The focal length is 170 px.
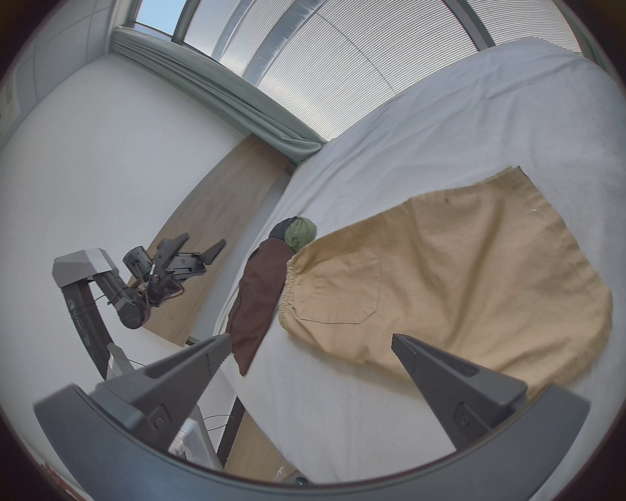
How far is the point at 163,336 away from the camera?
2.030ft

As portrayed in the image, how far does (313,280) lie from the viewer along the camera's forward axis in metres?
0.343

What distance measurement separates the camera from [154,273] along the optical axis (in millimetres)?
259

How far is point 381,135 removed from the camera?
544 millimetres

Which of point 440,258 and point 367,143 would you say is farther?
point 367,143

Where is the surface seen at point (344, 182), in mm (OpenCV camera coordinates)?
(105, -221, 543)

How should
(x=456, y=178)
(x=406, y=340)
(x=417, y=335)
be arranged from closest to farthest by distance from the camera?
(x=406, y=340), (x=417, y=335), (x=456, y=178)

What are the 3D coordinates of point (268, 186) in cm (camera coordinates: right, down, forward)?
(-32.1, -46.2, 119.2)

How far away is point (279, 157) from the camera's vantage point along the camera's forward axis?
131.0cm

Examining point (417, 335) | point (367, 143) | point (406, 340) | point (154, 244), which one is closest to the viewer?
point (406, 340)

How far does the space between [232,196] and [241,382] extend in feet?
3.259

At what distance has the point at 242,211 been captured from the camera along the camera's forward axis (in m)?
1.033

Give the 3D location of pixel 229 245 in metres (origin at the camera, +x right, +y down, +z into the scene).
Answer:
(-0.474, -0.026, 0.930)

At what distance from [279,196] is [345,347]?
1.205 metres

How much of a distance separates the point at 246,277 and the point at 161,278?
0.996 feet

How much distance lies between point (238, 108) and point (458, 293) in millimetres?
1499

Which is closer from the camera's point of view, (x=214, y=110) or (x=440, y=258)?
(x=440, y=258)

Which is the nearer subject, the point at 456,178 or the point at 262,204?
the point at 456,178

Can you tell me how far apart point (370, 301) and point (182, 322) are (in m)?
0.905

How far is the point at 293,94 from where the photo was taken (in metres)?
0.930

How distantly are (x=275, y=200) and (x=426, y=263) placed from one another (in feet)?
3.832

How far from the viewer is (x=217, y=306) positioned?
84.3cm

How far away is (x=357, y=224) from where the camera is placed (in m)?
0.285
